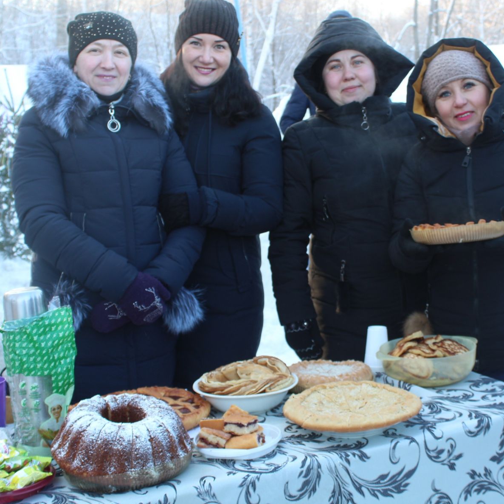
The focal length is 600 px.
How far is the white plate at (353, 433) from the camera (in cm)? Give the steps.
Opposite edges: (321, 431), (394, 424)
Actual span ≈ 17.6 cm
Span in the image = √((394 − 321)² + (431 − 424)²) = 73 px
Distance from the camera = focal length × actual span / span in the image = 600 × 17.6 / 73 = 144.7 cm
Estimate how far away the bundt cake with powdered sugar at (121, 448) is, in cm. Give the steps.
Opposite edges: (52, 443), (193, 442)
Actual span ≈ 28.2 cm
Span in the image = √((193 − 52)² + (443 − 442)²) = 141 px
Distance from the camera = focal length × actual span / span in the image = 600 × 28.2 / 141 = 120.0 cm
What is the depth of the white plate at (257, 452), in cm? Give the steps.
Opposite edges: (205, 457), (280, 428)
Actual span ≈ 17.7 cm
Span in the image = √((280 − 205)² + (457 − 428)²) = 80 px
Distance from the camera = focal length × actual span / span in the image = 600 × 17.7 / 80 = 132.8 cm
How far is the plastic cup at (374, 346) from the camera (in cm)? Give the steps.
Opposite edges: (378, 325), (373, 371)
Actual span ≈ 15.5 cm
Span in the image = √((378 − 373)² + (371 − 325)²) = 46 px
Distance from the camera = focal length × actual span / span in the image = 600 × 15.5 / 46 = 202.2 cm
